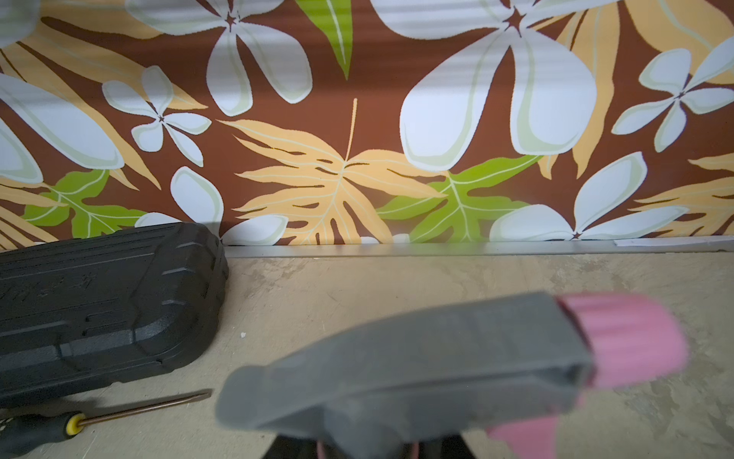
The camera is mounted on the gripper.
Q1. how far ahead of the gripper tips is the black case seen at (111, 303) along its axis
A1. About 10.2 cm

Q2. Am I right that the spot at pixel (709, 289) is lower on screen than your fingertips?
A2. No

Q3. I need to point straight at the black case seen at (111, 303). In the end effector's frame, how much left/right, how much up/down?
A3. Left: 21.5 cm, down: 6.0 cm

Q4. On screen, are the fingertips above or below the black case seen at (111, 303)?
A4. Below

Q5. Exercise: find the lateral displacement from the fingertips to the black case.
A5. Left: 21.5 cm

